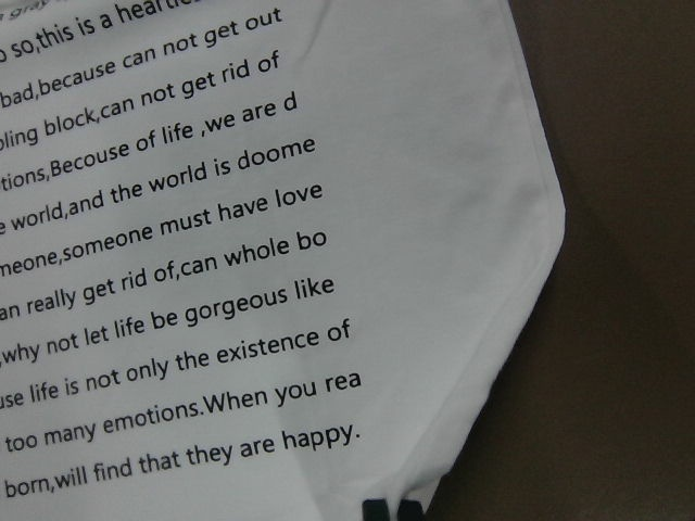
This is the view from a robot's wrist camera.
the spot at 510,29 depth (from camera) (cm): 22
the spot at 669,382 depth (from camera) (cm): 20
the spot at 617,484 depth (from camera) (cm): 20
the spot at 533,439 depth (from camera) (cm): 21
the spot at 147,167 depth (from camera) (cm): 24
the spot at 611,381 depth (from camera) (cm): 20
